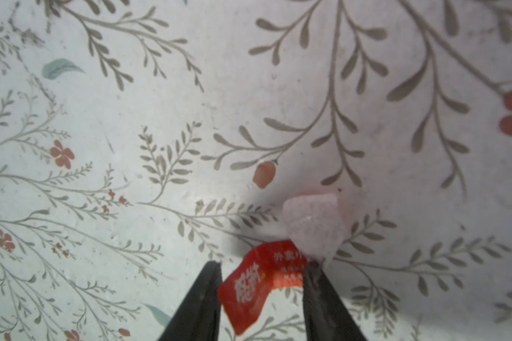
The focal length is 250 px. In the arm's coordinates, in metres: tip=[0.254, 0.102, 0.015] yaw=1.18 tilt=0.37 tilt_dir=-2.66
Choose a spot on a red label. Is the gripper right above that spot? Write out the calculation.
Red label: at (269, 269)
Going straight down, the gripper lands at: (266, 271)
Gap right in the image ≈ 0.001 m
Gap up in the image ≈ -0.002 m
Image right, in the arm's axes = (cos(yaw), sin(yaw)) = (cos(1.18), sin(1.18)) = (0.381, 0.925)
Image up, in the arm's axes = (-sin(yaw), cos(yaw)) = (-0.925, 0.381)
Move = gap right · image right + gap up · image up = 0.001 · (0.381, 0.925) + (-0.002) · (-0.925, 0.381) = (0.002, 0.000) m
Target = tip + move = (0.254, 0.102) + (0.002, 0.000) = (0.256, 0.102) m
Length of the move = √(0.002² + 0.000²) = 0.002 m
Lined up (within 0.02 m)? 0.002 < 0.02, so yes
